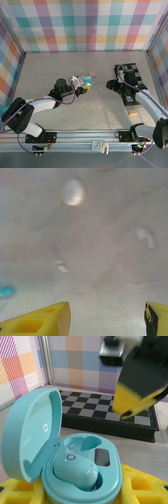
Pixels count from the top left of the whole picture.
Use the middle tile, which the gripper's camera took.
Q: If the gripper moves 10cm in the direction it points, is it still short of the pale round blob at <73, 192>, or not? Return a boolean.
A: True
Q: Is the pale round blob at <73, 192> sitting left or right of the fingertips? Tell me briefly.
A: My answer: left.
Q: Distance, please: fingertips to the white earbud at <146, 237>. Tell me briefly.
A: Roughly 15.2cm.
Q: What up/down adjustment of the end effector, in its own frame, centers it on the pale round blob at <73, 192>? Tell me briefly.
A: You need 3.9cm up.
